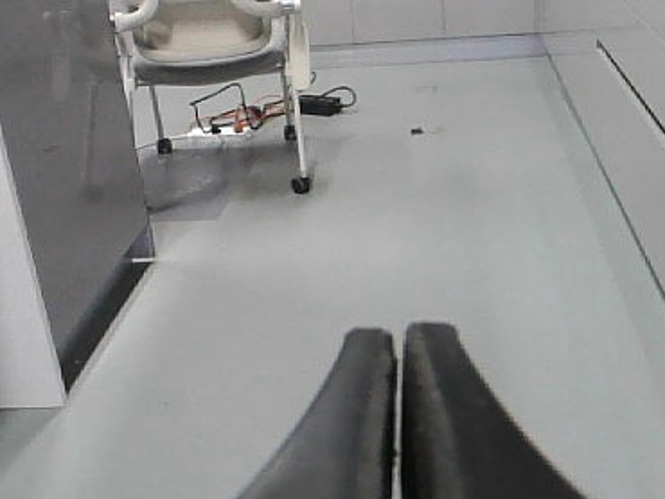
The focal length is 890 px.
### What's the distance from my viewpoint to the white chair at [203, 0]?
2.437 m

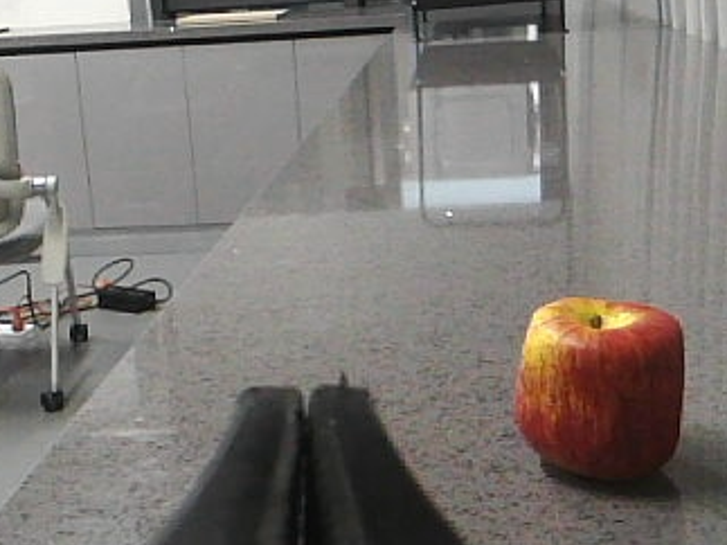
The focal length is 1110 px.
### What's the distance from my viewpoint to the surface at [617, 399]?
0.427 m

